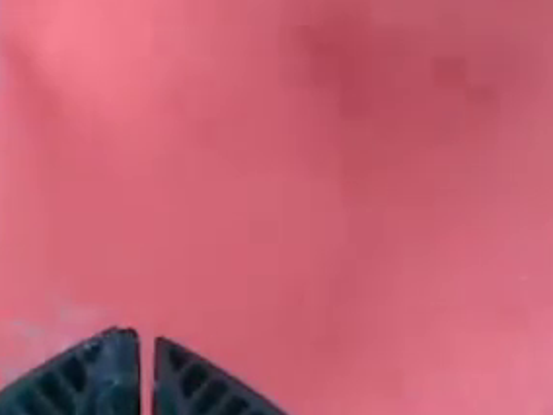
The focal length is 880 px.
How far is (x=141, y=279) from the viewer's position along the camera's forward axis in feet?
0.816

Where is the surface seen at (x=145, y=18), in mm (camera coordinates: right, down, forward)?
(-35, -51, 235)

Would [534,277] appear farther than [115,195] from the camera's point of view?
Yes

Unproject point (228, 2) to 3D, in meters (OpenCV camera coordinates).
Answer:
(-0.013, -0.056, 0.239)

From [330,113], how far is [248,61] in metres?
0.029

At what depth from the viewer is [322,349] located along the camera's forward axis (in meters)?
0.262

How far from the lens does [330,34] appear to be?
0.817 feet

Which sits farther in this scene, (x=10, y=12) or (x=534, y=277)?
(x=534, y=277)

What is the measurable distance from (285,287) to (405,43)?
7.8cm

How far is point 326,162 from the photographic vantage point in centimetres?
25.6

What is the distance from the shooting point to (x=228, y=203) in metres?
0.251

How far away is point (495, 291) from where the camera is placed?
27.8cm

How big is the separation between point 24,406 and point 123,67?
0.464 ft

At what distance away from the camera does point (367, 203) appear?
0.859 ft

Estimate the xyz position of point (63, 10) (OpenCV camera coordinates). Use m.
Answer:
(-0.057, -0.052, 0.230)

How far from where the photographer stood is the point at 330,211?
0.259 metres

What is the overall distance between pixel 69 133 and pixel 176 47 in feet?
0.123

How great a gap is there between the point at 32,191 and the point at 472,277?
0.443ft

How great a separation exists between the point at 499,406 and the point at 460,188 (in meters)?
0.073

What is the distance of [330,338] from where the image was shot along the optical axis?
0.863 ft
